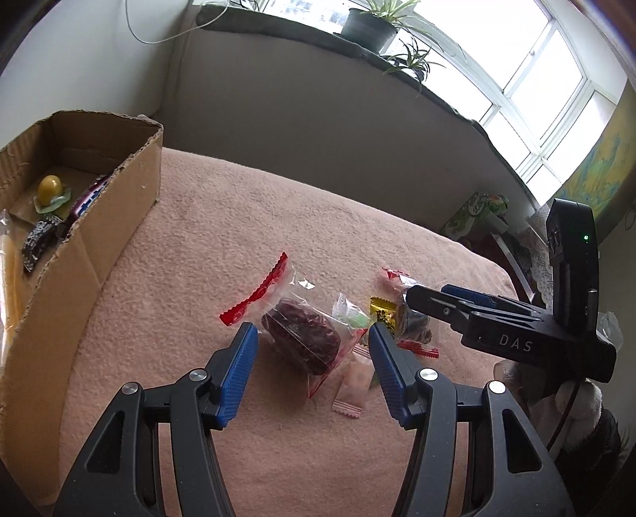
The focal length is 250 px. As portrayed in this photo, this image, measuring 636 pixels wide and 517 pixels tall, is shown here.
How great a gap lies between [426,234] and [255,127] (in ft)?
1.72

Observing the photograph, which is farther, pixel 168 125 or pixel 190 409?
pixel 168 125

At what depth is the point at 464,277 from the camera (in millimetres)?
301

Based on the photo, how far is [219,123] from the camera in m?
0.55

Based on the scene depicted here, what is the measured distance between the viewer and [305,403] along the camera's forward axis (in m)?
0.13

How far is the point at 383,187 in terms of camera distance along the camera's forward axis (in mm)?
764

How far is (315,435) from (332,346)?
58 millimetres

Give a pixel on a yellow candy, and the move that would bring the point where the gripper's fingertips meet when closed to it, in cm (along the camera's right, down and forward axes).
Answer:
[383, 312], offset (5.6, 0.3, 5.5)

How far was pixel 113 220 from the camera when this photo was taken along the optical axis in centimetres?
10.2

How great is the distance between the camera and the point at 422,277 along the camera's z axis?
25.4 centimetres

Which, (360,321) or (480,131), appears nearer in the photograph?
(360,321)

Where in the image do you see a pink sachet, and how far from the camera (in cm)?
[352, 391], 14.3 cm

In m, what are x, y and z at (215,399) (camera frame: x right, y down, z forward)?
(-0.033, 0.045, 0.069)

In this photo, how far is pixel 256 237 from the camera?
0.19m

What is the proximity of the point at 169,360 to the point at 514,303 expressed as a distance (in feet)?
0.85

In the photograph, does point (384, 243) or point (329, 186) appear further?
point (329, 186)

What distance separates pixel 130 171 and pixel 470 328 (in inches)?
8.43

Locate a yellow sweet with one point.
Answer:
(49, 189)

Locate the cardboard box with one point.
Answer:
(80, 254)

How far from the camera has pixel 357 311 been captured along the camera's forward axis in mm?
173

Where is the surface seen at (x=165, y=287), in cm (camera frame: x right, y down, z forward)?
(-9.4, 1.5, 13.5)
